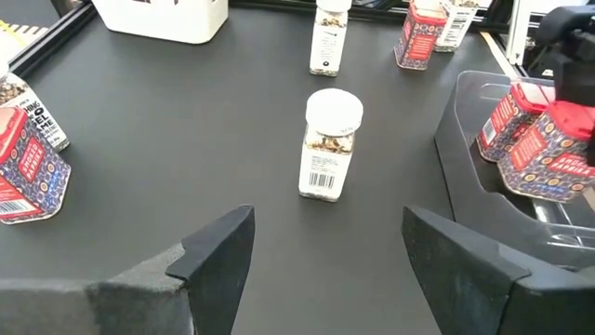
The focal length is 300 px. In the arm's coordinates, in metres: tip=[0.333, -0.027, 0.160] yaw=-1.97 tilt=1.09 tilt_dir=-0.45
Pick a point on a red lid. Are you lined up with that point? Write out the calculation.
Red lid: at (573, 116)
Going straight down, the gripper lands: below the picture
Error right in the picture ≈ 0.228 m
Error up in the picture ≈ 0.146 m
Picture right, in the arm's axes = (cos(yaw), sin(yaw)) = (cos(-1.97), sin(-1.97)) = (-0.389, -0.921)
Picture up, in the arm's axes = (-sin(yaw), cos(yaw)) = (0.921, -0.389)
Move = error right × picture right + error up × picture up = 0.228 × (-0.389, -0.921) + 0.146 × (0.921, -0.389) = (0.046, -0.267) m
Target = tip + move = (0.333, -0.027) + (0.046, -0.267) = (0.379, -0.294) m
Length of the move = √(0.046² + (-0.267)²) = 0.271 m
Lined up (within 0.02 m)? 0.271 ≥ 0.02, so no
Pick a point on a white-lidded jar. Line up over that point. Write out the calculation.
White-lidded jar: at (336, 108)
Going straight down, the gripper lands: below the picture
Error right in the picture ≈ 0.024 m
Error up in the picture ≈ 0.139 m
Picture right, in the arm's axes = (cos(yaw), sin(yaw)) = (cos(-1.97), sin(-1.97)) = (-0.389, -0.921)
Picture up, in the arm's axes = (-sin(yaw), cos(yaw)) = (0.921, -0.389)
Move = error right × picture right + error up × picture up = 0.024 × (-0.389, -0.921) + 0.139 × (0.921, -0.389) = (0.119, -0.076) m
Target = tip + move = (0.333, -0.027) + (0.119, -0.076) = (0.452, -0.103) m
Length of the move = √(0.119² + (-0.076)²) = 0.141 m
Lined up to begin with (within 0.02 m)? 0.141 ≥ 0.02, so no
